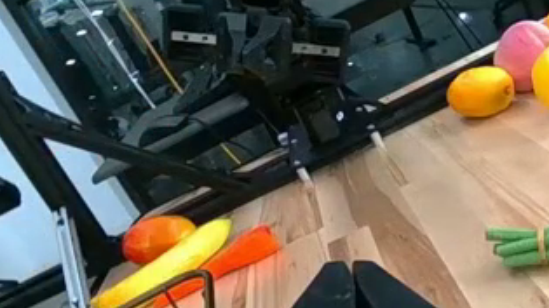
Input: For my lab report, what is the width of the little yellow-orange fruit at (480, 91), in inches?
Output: 2.8 in
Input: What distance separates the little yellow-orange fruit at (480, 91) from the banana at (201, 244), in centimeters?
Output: 35.9 cm
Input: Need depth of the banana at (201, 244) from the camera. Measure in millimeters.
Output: 647 mm
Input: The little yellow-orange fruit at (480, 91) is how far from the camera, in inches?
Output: 25.0 in
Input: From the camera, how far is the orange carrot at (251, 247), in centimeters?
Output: 59.6 cm
